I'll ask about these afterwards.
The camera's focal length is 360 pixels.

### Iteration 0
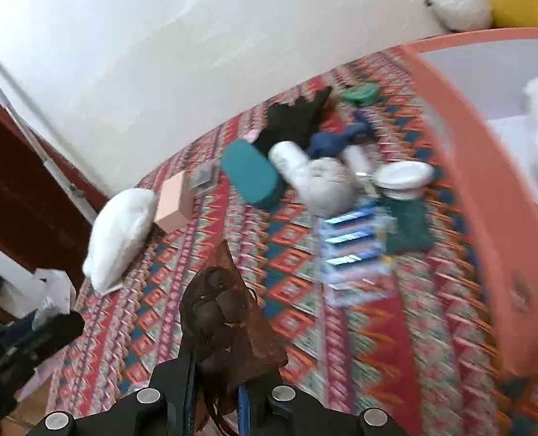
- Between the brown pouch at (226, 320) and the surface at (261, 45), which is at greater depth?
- the surface at (261, 45)

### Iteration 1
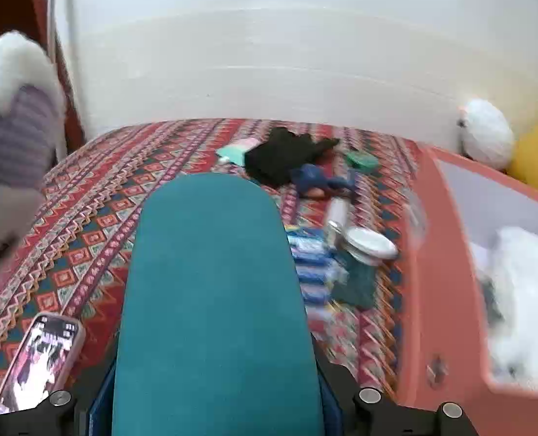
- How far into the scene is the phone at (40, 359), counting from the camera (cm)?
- approx. 22.4 centimetres
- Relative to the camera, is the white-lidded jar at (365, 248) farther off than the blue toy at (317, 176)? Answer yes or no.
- no
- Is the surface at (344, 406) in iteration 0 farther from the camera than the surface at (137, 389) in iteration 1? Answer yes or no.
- yes
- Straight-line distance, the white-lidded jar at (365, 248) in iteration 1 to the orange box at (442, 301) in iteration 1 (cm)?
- approx. 13.9 centimetres
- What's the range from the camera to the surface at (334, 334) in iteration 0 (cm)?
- approx. 25.0 centimetres
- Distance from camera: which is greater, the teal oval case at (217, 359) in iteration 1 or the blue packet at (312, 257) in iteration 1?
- the blue packet
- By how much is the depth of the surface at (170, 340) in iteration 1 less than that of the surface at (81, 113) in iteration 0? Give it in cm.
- 72.3 centimetres
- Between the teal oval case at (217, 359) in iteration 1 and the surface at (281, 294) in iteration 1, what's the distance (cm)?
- approx. 2.6 centimetres
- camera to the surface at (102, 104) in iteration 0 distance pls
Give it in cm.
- approx. 77.5 centimetres
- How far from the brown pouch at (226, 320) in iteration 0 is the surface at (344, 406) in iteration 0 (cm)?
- approx. 18.5 centimetres
